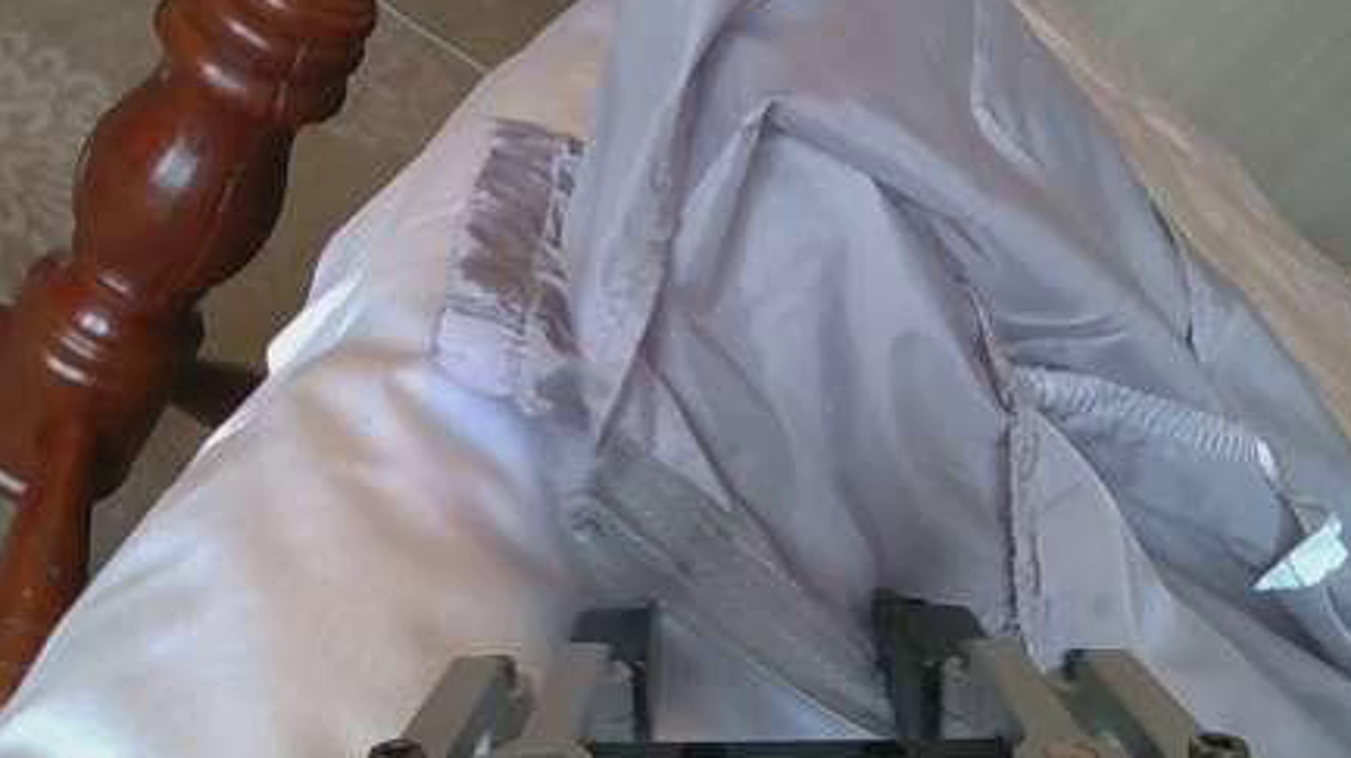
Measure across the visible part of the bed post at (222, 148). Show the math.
Physical size ≈ 9.3 cm
Opposite edges: (125, 98), (283, 179)
Size in pixels = sqrt((283 - 125)^2 + (179 - 98)^2) = 178 px
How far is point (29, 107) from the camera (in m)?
1.209
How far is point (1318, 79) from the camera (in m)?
3.517
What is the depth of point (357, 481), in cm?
20.9
